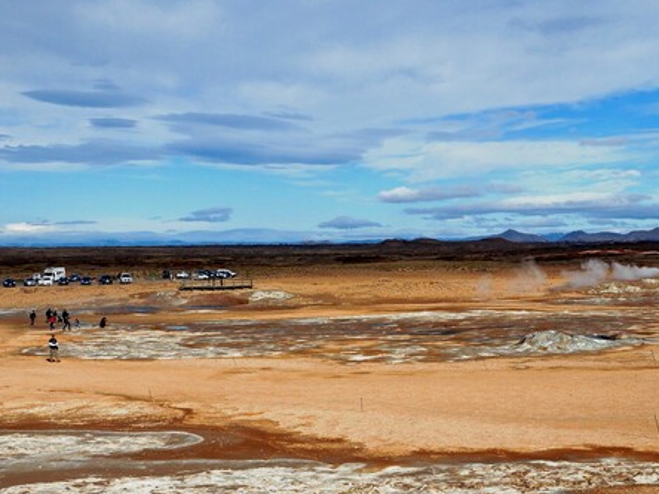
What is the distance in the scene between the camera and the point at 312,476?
18.5 metres

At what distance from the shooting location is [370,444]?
845 inches

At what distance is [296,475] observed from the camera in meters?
18.7

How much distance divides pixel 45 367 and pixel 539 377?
2043 centimetres

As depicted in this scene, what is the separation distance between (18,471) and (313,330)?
3116cm

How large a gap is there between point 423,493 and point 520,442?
4.88 m

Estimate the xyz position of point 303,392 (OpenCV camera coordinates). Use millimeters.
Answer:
(-847, 4868, 29468)

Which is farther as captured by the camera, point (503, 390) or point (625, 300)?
point (625, 300)

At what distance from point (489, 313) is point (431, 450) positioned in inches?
1419

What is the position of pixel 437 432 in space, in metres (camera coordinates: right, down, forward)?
(2.75, 4.75, 22.28)

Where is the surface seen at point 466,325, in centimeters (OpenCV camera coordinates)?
(776, 446, 4943)

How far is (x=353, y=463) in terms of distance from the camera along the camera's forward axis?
19655 mm

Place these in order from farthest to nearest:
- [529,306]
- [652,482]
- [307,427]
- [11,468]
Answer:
[529,306] > [307,427] > [11,468] > [652,482]

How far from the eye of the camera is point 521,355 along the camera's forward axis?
36630 mm

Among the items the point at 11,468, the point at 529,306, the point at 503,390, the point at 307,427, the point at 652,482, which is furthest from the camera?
the point at 529,306

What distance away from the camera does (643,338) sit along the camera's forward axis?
133 feet

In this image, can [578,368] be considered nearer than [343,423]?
No

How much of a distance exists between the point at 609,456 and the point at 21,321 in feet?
165

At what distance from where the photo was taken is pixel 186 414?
26.2 meters

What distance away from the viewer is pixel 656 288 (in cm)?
7164

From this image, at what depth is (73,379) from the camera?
3385 centimetres

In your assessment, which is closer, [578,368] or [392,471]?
[392,471]

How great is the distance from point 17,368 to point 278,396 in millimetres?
14078
